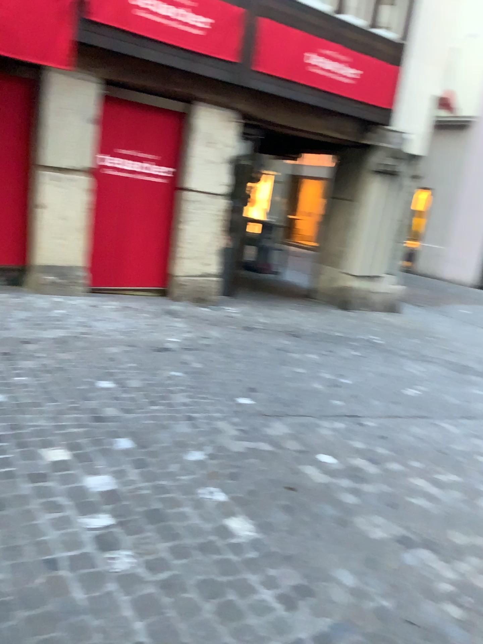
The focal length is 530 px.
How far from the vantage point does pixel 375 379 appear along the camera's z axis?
4957mm

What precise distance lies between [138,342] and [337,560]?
2808mm

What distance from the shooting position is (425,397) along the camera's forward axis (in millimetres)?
4754

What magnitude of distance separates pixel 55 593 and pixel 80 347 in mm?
2583

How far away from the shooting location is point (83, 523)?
6.74ft

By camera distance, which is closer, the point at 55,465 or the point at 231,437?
the point at 55,465

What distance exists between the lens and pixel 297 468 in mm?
2910

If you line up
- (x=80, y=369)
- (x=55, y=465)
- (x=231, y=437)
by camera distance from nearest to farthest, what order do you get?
(x=55, y=465) → (x=231, y=437) → (x=80, y=369)

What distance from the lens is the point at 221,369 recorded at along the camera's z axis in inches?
171

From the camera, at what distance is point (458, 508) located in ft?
9.34

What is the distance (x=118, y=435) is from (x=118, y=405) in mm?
411

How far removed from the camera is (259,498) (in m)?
2.51

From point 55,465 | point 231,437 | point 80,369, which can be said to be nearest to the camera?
point 55,465

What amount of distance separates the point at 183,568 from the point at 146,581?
0.16 meters

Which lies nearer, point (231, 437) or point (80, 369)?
point (231, 437)

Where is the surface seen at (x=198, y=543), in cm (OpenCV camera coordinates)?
(-16, 89, 208)

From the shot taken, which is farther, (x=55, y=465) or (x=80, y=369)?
(x=80, y=369)

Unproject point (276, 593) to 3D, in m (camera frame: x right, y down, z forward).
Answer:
(0.13, 0.99, 1.89)

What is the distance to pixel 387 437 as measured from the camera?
3635 millimetres

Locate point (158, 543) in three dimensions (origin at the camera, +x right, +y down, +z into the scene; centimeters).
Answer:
(-31, 87, 203)

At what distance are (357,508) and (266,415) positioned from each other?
111 centimetres

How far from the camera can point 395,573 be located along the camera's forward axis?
2143mm

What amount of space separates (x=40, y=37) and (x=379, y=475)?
159 inches
